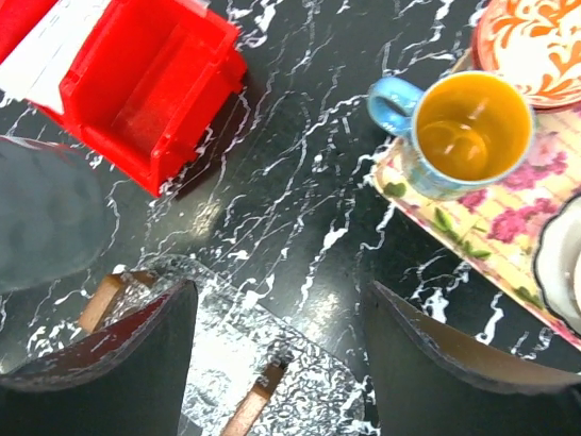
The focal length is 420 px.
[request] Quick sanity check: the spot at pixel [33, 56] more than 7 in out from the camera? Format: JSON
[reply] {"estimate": true}
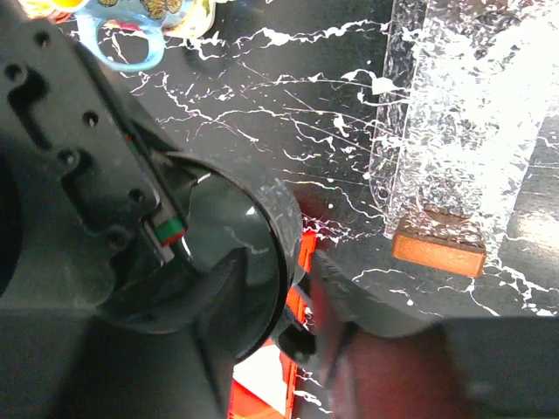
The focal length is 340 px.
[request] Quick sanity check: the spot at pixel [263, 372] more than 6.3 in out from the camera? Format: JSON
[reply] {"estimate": true}
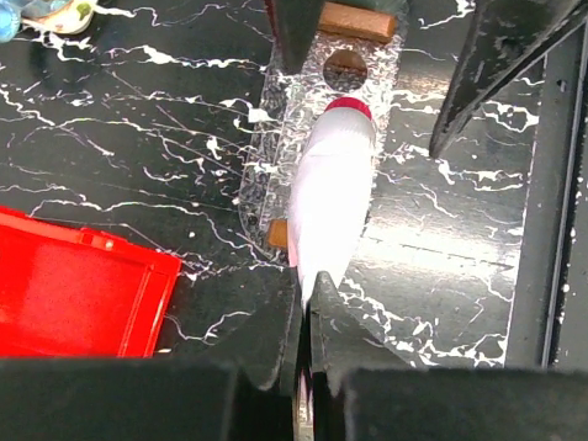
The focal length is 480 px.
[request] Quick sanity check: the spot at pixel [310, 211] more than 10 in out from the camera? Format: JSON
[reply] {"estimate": false}
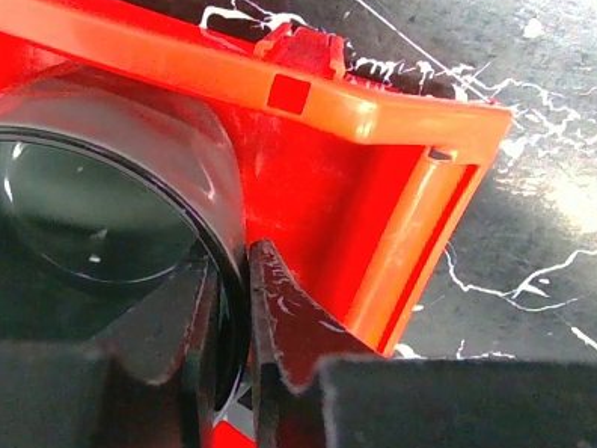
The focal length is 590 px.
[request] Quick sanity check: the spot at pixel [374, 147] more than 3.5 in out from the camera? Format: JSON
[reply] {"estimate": true}
